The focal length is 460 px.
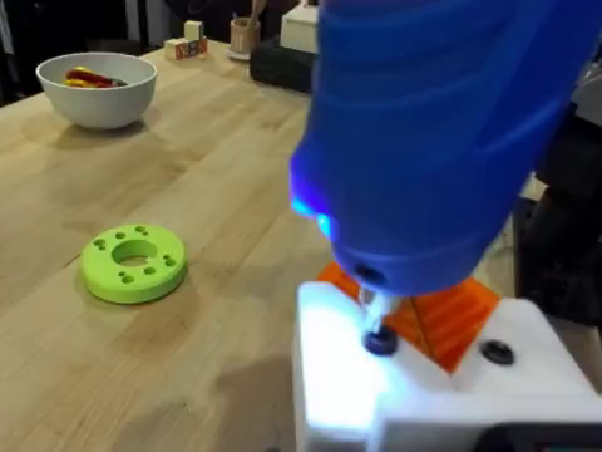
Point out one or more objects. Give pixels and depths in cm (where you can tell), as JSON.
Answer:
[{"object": "small black screw", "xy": [380, 339]}, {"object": "lime green holder", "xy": [133, 265], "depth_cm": 40.0}, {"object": "white bowl", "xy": [95, 86]}]

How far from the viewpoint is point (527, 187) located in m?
0.623

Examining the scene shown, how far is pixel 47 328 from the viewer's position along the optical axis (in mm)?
337

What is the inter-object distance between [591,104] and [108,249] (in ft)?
1.339

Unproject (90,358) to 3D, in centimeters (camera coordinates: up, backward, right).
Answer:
(-9.5, -32.1, -15.2)

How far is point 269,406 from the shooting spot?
0.311m

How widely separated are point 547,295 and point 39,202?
1.665ft

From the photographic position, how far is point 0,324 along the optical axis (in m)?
0.335

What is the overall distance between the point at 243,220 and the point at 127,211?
12.3cm

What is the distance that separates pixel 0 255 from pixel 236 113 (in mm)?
414

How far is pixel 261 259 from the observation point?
0.436 metres

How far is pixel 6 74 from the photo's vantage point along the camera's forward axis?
247.2 centimetres

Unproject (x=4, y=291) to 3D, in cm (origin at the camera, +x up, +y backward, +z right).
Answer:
(-5.4, -36.1, -24.2)

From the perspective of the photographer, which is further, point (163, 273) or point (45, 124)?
point (45, 124)

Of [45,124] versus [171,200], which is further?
[45,124]

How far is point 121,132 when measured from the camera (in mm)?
615

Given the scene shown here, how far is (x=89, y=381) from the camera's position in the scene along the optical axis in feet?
1.008

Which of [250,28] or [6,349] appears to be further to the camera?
[250,28]
